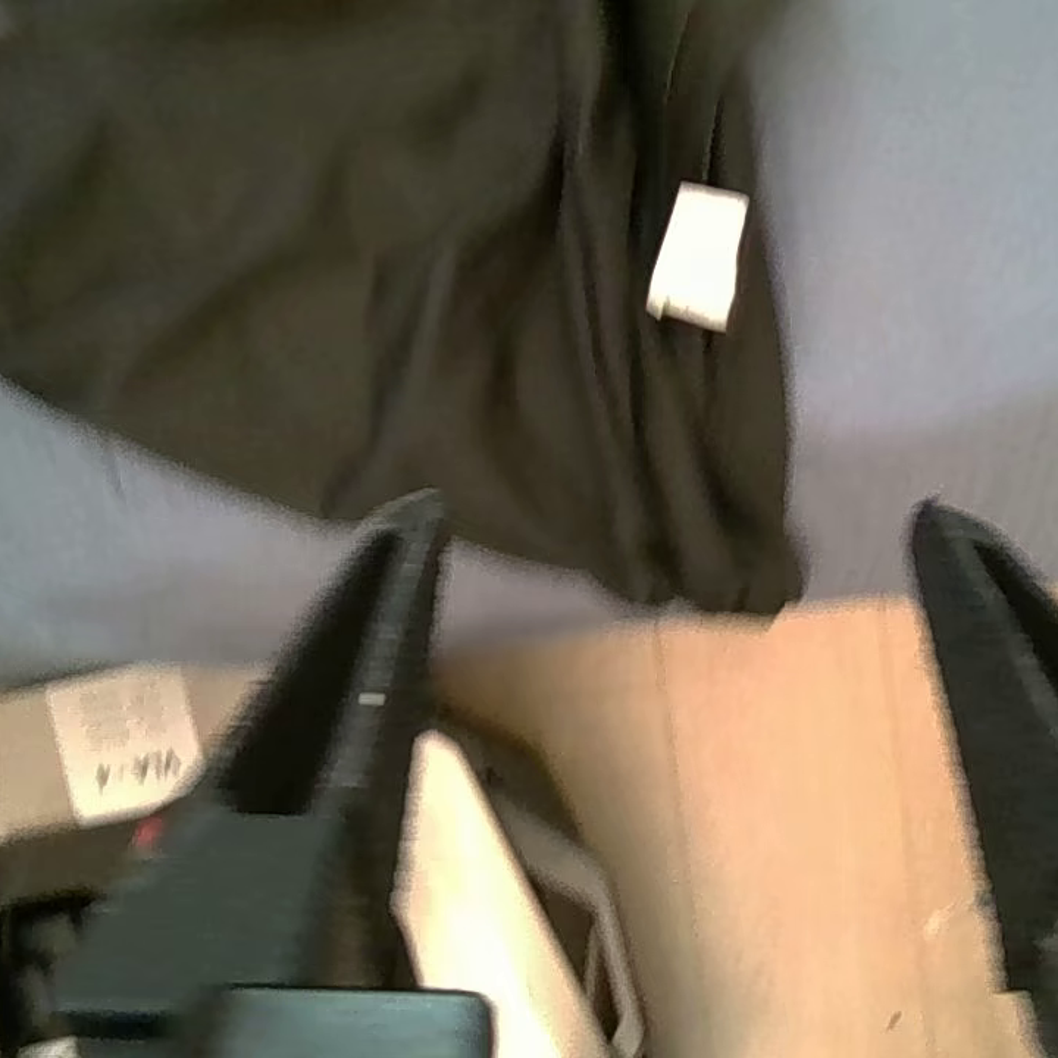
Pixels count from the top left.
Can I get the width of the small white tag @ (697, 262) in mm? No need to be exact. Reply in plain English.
The small white tag @ (697, 262) measures 22 millimetres across.
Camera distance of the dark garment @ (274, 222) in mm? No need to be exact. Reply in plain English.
The camera sees the dark garment @ (274, 222) at a depth of 266 millimetres.
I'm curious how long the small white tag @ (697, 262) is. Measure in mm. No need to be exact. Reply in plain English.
Based on the photo, the length of the small white tag @ (697, 262) is estimated at 37 millimetres.
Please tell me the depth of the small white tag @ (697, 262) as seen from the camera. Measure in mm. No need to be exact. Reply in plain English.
Seen from the camera, the small white tag @ (697, 262) lies at a depth of 266 millimetres.
